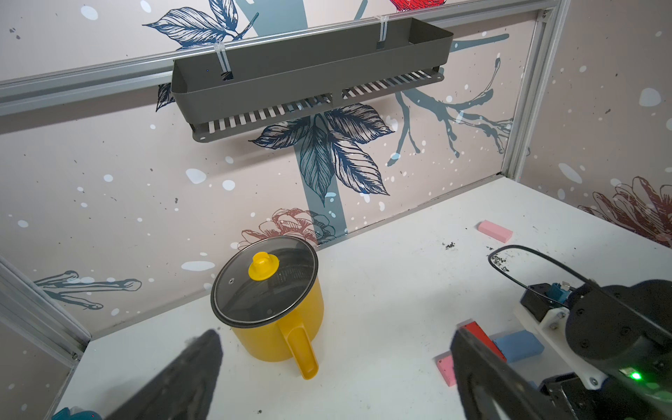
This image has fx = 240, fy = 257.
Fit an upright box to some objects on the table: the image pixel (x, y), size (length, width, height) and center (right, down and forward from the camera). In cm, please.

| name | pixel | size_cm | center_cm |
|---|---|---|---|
| yellow pot | [269, 293] | [16.9, 16.4, 15.5] | [-10.1, 14.0, 40.1] |

